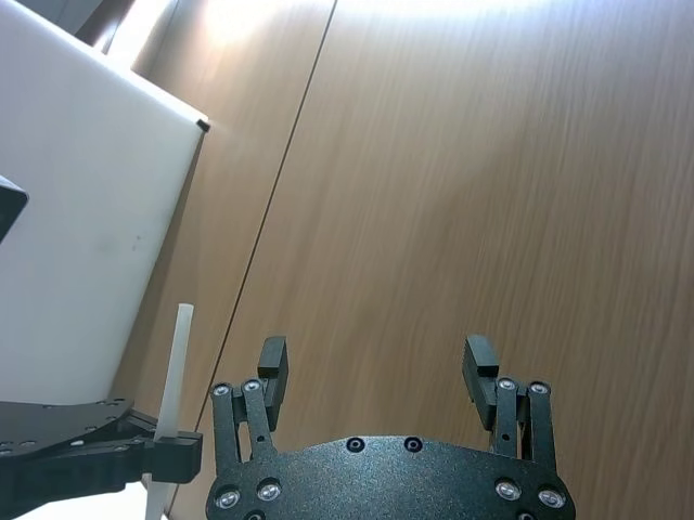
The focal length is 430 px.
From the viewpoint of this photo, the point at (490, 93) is 44 cm away.
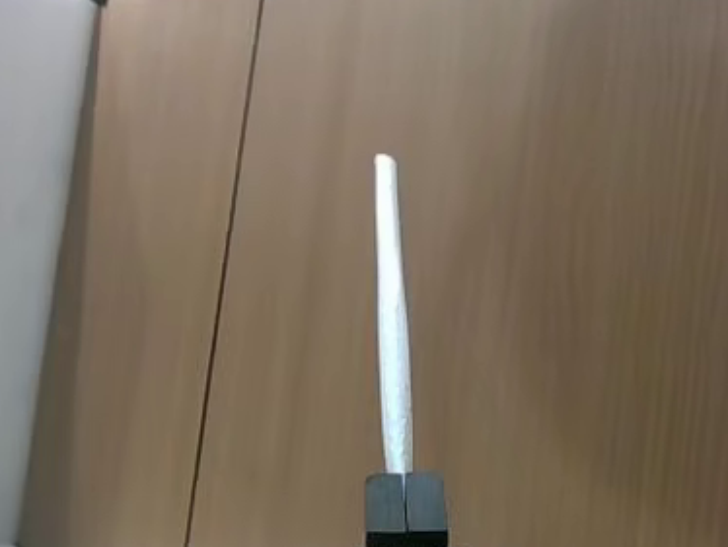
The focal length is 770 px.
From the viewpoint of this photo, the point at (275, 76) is 64 cm away.
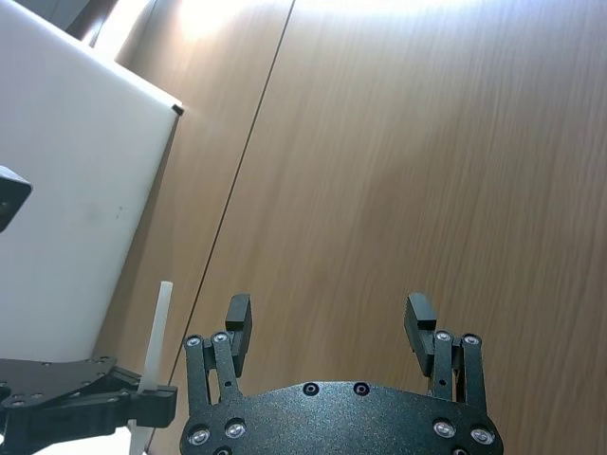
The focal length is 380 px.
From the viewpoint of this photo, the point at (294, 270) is 51 cm away.
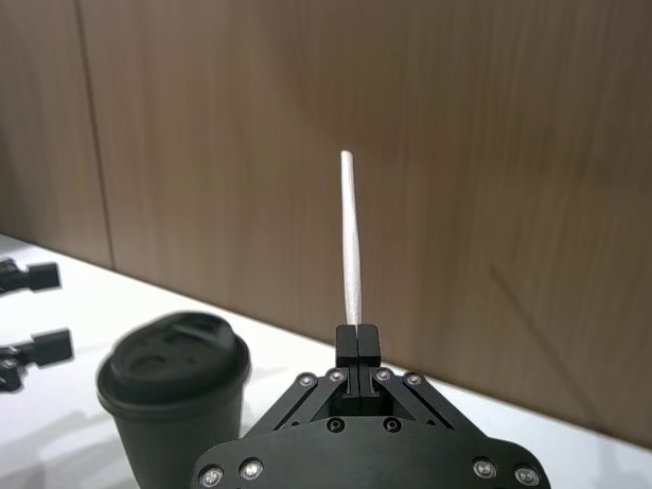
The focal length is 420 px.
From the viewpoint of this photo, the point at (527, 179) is 30 cm away.
